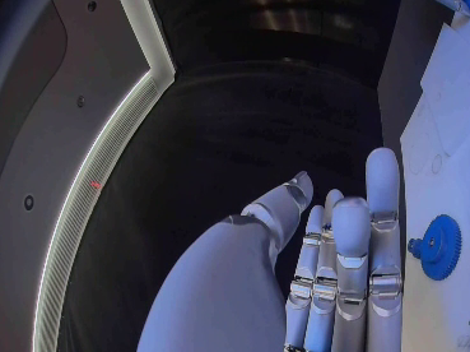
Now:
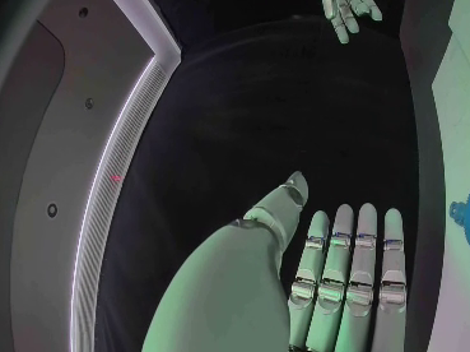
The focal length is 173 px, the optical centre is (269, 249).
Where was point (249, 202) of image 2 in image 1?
hidden
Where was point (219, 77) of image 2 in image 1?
[208, 104]
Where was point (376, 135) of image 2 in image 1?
[349, 177]
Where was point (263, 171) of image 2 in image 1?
[241, 202]
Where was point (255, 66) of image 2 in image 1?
[243, 100]
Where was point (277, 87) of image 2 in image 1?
[261, 123]
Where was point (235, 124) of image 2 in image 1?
[218, 153]
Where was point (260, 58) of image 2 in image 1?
[249, 93]
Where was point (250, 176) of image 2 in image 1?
[228, 205]
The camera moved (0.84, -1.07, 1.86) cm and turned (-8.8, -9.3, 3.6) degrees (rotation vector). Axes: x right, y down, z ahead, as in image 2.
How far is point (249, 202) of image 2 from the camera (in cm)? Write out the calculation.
Match in image 1: hidden, so can't triangulate
Depth ≈ 59.9 cm
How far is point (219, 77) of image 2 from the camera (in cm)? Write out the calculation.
Match in image 1: (208, 104)
Lens distortion: too large to triangulate
Depth ≈ 74.5 cm
